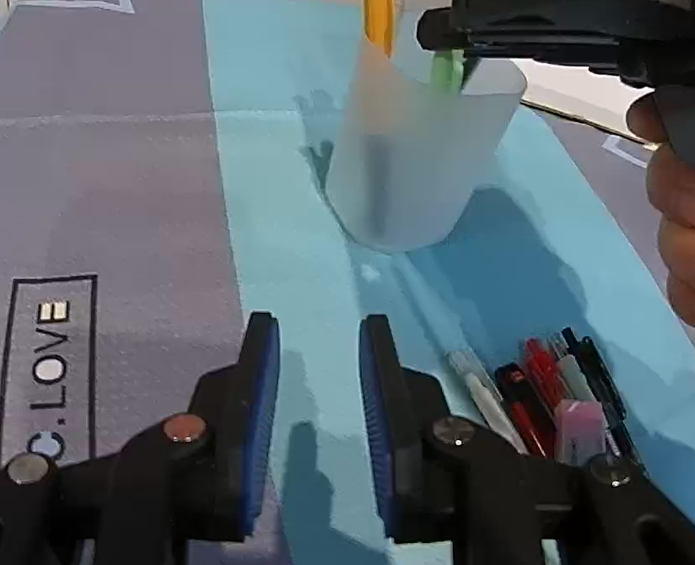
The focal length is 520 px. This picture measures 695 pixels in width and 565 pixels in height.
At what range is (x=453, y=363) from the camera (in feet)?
0.730

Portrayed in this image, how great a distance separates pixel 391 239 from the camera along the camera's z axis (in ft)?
0.811

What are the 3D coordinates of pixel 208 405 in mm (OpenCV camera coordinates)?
(-25, 23, 91)

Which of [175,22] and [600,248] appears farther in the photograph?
[175,22]

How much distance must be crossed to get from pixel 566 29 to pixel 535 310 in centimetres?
16.5

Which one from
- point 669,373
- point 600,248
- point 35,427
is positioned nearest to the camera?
point 35,427

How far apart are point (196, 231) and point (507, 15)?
0.553ft

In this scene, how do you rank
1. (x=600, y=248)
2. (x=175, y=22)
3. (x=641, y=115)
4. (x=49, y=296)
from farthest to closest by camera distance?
1. (x=175, y=22)
2. (x=600, y=248)
3. (x=49, y=296)
4. (x=641, y=115)

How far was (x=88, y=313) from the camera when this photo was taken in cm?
19.4

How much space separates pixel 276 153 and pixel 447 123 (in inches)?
4.67

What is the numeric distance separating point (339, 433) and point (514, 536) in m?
0.136

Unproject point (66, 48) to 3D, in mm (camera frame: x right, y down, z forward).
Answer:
(-201, -160, 300)

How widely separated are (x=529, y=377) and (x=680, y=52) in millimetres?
161

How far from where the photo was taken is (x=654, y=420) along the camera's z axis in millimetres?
224

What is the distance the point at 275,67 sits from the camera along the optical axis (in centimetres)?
33.6

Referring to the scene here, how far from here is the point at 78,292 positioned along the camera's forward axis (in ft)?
0.649

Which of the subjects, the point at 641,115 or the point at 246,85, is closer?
the point at 641,115

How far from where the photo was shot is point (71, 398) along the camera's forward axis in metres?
0.171

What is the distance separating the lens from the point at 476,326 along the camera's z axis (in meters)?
0.239

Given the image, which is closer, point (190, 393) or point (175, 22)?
point (190, 393)

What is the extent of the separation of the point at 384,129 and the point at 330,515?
0.498 feet

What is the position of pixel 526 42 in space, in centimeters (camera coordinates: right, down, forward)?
(5.9, -7.5, 14.6)

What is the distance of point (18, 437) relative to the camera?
0.509 ft
